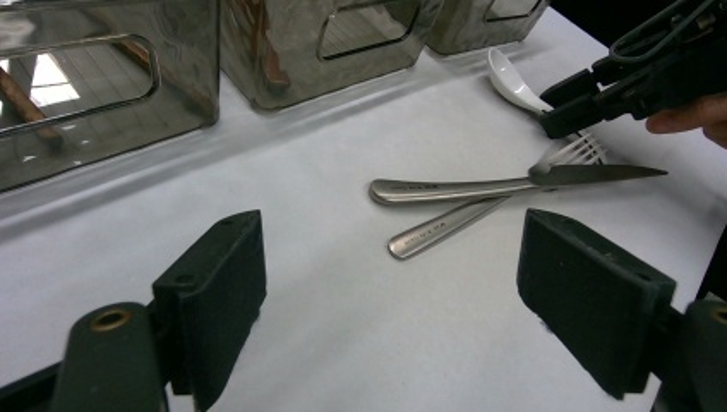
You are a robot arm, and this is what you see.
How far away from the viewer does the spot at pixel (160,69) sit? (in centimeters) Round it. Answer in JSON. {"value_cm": 16}
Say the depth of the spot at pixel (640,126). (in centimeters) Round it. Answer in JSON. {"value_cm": 37}
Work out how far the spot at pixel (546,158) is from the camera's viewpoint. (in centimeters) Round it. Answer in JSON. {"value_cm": 28}
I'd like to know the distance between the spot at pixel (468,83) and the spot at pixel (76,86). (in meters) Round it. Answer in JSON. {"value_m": 0.27}
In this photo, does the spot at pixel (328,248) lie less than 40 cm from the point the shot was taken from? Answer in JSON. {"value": true}
